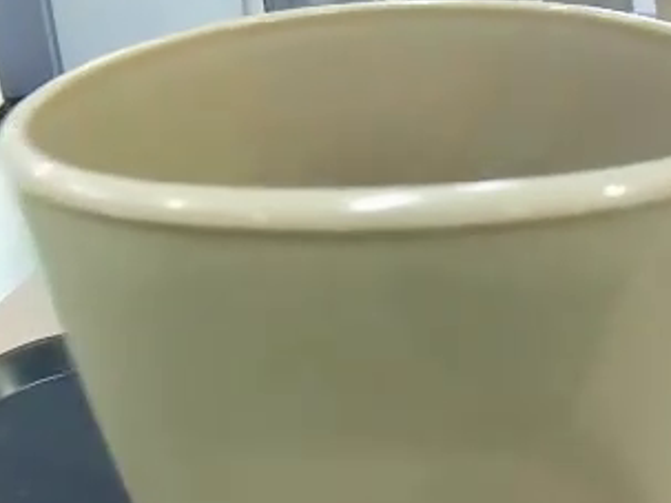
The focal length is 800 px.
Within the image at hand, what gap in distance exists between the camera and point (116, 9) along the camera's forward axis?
3.94 m

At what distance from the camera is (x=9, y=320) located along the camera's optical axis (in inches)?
14.84

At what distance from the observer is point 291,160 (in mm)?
116

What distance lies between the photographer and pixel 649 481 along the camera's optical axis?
6.7cm

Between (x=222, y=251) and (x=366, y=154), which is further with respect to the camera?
(x=366, y=154)

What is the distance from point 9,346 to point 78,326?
312mm

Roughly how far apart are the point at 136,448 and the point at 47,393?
263mm

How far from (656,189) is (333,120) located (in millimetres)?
72

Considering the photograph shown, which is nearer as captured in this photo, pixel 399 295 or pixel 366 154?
pixel 399 295

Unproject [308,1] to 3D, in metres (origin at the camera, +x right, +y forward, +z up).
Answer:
(-0.145, 3.809, 1.223)

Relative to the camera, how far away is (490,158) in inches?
4.50

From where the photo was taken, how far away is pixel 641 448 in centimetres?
6.3

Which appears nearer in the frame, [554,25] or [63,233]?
[63,233]

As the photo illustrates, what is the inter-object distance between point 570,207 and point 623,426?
22 millimetres

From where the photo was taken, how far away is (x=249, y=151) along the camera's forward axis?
11.3cm

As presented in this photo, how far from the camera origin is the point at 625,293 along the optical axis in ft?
0.17

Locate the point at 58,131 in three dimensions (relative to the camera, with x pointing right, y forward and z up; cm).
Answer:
(-3.1, 8.7, 1.4)

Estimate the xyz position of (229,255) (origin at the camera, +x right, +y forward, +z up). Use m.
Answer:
(-0.007, 0.052, 0.000)

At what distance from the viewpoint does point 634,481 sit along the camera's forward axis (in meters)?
0.07

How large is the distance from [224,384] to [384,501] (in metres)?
0.02
